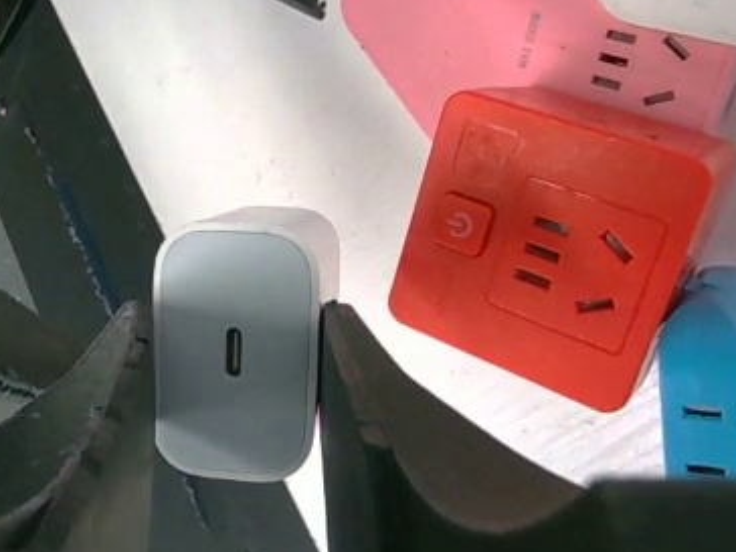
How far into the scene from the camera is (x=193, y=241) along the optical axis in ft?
0.475

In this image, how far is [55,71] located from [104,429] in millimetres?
421

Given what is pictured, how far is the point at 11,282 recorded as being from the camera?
1.695ft

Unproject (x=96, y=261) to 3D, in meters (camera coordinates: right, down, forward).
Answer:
(-0.146, -0.007, 0.455)

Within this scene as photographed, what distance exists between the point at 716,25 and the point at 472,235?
7.7 centimetres

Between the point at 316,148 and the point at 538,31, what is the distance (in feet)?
0.416

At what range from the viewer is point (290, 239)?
14.6cm

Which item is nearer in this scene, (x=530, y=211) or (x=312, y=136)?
(x=530, y=211)

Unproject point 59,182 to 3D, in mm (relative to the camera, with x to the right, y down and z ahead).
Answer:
(-173, -52, 470)

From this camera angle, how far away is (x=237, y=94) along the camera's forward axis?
37.7 centimetres

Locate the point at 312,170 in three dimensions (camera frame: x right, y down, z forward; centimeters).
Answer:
(-2.3, -4.3, 35.6)

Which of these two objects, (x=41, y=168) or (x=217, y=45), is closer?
(x=217, y=45)

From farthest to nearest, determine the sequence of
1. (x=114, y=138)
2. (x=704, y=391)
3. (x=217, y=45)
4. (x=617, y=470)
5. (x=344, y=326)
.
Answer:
(x=114, y=138), (x=217, y=45), (x=617, y=470), (x=704, y=391), (x=344, y=326)

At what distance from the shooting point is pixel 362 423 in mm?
94

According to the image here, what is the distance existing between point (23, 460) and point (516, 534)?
52 millimetres

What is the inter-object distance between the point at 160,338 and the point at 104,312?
32.5 centimetres

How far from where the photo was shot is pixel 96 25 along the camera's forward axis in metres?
0.436

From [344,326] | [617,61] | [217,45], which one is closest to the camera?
[344,326]

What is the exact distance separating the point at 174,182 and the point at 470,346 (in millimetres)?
238

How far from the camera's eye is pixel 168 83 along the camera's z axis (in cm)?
40.4

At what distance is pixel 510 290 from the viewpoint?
0.204 meters

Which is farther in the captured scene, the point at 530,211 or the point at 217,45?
the point at 217,45

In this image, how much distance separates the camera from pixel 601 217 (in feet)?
0.632
